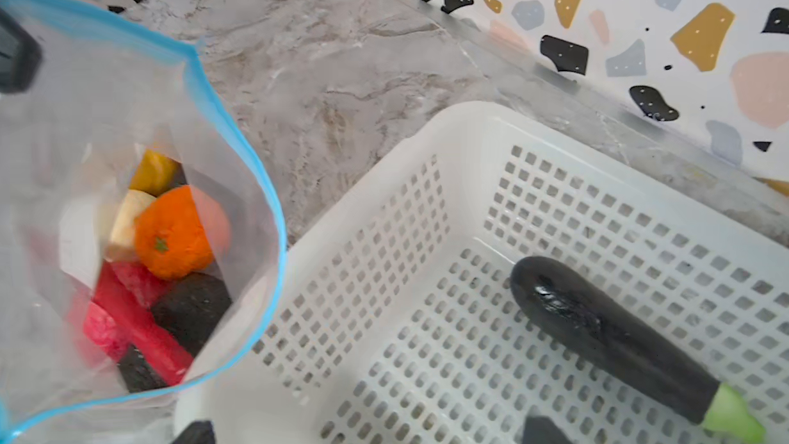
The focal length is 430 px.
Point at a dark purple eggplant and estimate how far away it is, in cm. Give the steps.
Location: (577, 315)
Endpoints: (619, 379), (654, 329)
Size in pixels = √((654 − 619)² + (379 − 329)²) = 61 px
Actual size ≈ 3.6 cm
Distance from the camera = focal length × actual size / size in pixels = 430 × 3.6 / 61 = 25.4 cm
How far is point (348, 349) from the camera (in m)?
0.302
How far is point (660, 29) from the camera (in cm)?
38.8
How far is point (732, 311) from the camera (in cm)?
24.7
